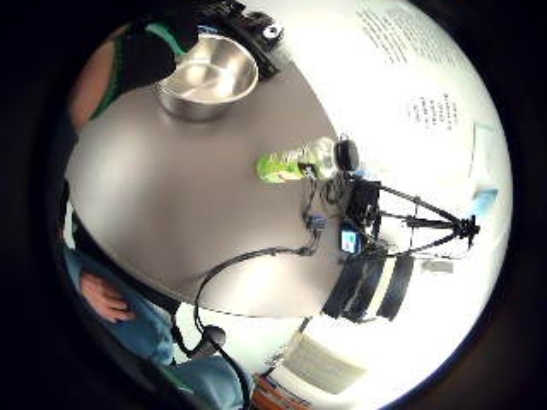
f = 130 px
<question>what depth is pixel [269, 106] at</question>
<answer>Somewhere near 0.28 meters.</answer>
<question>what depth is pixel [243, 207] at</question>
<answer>Somewhere near 0.25 meters.</answer>
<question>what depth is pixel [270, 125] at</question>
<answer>Somewhere near 0.28 meters.</answer>
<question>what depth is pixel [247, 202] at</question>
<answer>Somewhere near 0.26 meters.</answer>
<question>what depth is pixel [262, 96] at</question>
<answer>Somewhere near 0.26 meters.</answer>
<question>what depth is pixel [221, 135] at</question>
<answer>Somewhere near 0.22 meters.</answer>
